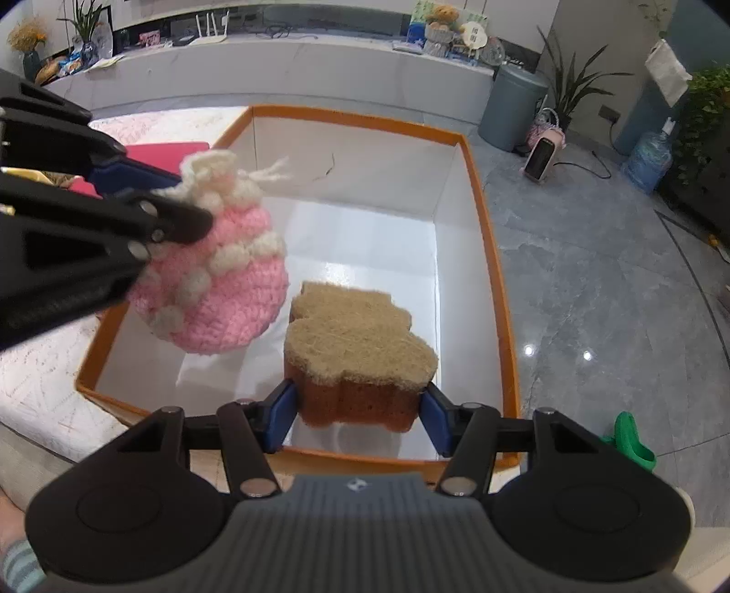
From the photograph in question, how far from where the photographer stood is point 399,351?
13.2 cm

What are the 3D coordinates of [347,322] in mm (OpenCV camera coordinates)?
(-6, 6, 145)

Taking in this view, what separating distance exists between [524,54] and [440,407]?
2.00 m

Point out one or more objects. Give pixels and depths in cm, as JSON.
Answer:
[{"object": "open box", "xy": [487, 239], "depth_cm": 20.4}, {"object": "sponge", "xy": [356, 351], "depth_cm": 13.0}, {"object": "pink crocheted pouch", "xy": [219, 283], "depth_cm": 15.0}]

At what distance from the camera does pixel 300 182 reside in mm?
342

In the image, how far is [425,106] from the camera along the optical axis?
144.1 cm

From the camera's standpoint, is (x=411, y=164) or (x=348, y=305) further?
(x=411, y=164)

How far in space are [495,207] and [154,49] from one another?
191.8cm

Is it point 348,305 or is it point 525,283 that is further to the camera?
point 525,283

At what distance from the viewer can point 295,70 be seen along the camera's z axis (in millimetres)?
1323

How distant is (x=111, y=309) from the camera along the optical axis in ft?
0.46

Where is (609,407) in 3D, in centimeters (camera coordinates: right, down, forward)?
(65.1, 25.9, 70.0)

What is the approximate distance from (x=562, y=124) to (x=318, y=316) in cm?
188.6

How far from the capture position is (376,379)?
0.12m

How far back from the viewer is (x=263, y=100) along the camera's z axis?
54.87 inches

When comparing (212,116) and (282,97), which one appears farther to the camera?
(282,97)

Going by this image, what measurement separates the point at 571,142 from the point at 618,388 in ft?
5.45

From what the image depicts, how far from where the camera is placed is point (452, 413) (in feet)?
0.32
